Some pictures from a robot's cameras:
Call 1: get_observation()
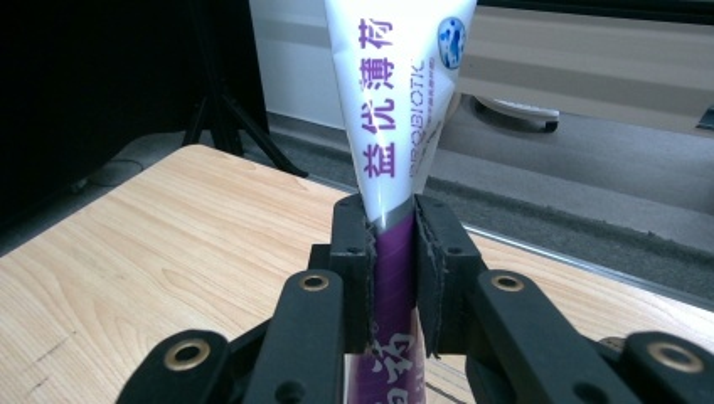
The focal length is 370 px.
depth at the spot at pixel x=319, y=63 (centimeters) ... 146
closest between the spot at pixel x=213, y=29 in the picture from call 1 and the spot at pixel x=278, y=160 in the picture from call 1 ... spot at pixel x=213, y=29 in the picture from call 1
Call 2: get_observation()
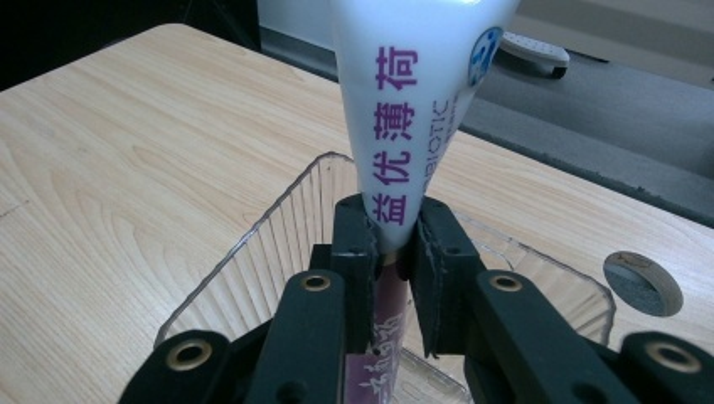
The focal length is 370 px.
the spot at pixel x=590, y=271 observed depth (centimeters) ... 25
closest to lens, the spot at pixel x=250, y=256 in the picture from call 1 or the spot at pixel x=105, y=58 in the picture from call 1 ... spot at pixel x=250, y=256 in the picture from call 1
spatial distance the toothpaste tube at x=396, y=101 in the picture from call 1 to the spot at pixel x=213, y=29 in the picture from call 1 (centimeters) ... 132
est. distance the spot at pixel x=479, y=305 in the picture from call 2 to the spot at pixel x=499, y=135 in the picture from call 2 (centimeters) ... 135
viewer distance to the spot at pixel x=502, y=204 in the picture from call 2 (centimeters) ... 29
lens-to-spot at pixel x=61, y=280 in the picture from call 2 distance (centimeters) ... 22
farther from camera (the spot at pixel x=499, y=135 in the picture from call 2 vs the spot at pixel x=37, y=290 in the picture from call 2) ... spot at pixel x=499, y=135 in the picture from call 2
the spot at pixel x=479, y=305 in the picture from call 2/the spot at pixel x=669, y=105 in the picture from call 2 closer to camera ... spot at pixel x=479, y=305 in the picture from call 2
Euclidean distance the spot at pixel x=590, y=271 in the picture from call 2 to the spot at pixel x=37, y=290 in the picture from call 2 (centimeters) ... 36
